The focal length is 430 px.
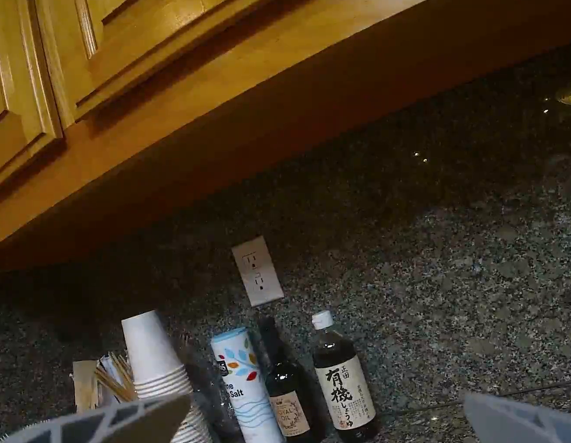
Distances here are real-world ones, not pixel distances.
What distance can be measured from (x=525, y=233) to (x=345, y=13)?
387 mm

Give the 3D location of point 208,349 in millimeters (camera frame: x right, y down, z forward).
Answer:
(-149, 240, 795)

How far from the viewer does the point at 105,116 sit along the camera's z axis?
497mm

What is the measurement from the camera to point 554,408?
1.578ft

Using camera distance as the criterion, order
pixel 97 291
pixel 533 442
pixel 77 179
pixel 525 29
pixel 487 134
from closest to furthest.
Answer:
pixel 533 442
pixel 525 29
pixel 77 179
pixel 487 134
pixel 97 291

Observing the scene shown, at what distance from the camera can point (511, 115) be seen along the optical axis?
0.558 meters

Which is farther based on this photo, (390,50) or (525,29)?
(525,29)

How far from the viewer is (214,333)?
78.8cm

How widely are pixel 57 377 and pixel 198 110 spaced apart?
670 millimetres

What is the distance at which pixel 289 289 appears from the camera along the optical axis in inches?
28.11

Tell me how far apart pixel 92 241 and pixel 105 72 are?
1.458ft

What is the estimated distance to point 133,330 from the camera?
0.680 m

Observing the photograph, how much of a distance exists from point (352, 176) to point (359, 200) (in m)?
0.040

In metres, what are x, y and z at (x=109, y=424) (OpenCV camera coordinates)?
(-0.037, 0.041, 0.082)

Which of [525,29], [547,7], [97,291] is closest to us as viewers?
[547,7]

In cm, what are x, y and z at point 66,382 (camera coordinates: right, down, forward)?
(-45.2, 31.8, 82.0)

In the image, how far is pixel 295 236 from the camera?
0.705 meters

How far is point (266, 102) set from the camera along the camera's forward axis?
1.510 feet

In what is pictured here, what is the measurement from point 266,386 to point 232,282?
0.202m

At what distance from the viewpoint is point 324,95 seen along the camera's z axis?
0.489m

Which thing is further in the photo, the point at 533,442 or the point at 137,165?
the point at 137,165

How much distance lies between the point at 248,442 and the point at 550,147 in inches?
25.87
